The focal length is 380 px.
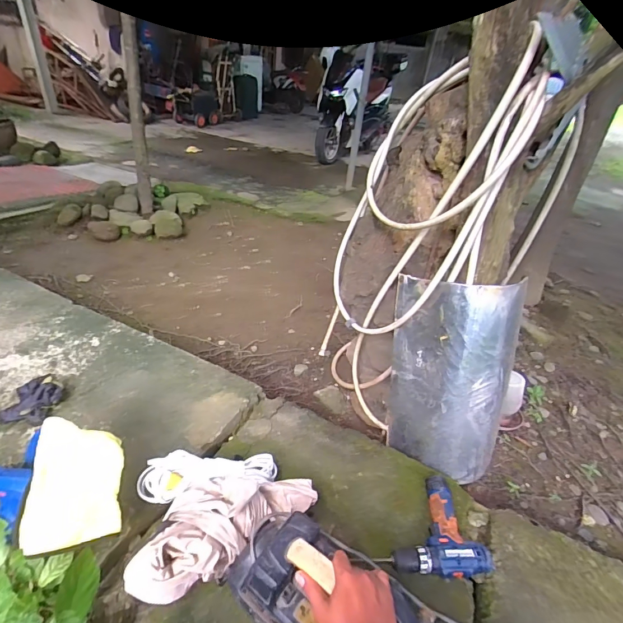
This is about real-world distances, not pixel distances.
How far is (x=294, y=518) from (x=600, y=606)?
2.252 feet

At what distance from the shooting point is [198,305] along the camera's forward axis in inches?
69.97

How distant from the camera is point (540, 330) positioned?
5.497 feet

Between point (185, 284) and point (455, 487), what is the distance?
59.64 inches

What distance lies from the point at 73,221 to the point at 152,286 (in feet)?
2.787

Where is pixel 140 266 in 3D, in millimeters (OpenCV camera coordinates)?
(-923, -240, 2056)

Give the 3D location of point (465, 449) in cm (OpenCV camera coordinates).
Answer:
(39.9, 35.5, 98.5)

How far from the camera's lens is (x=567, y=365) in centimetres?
149.9

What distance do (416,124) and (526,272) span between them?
1179mm

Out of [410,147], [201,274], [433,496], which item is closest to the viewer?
[433,496]

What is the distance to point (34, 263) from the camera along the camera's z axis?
6.394 ft

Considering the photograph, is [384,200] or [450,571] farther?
[384,200]

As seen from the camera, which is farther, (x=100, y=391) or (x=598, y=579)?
(x=100, y=391)

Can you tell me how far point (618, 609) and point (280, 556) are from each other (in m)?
0.744

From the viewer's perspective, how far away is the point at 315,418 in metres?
1.062

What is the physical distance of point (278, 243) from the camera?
97.87 inches

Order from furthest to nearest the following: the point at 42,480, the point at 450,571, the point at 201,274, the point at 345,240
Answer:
the point at 201,274 > the point at 345,240 > the point at 450,571 > the point at 42,480

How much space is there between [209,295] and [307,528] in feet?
4.579

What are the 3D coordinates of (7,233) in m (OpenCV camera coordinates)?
(-1.681, -0.429, 2.109)

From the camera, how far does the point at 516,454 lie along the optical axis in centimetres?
113.6

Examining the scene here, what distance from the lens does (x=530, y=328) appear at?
1.668 metres

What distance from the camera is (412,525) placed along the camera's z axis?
0.847 m

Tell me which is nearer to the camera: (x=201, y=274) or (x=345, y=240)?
(x=345, y=240)
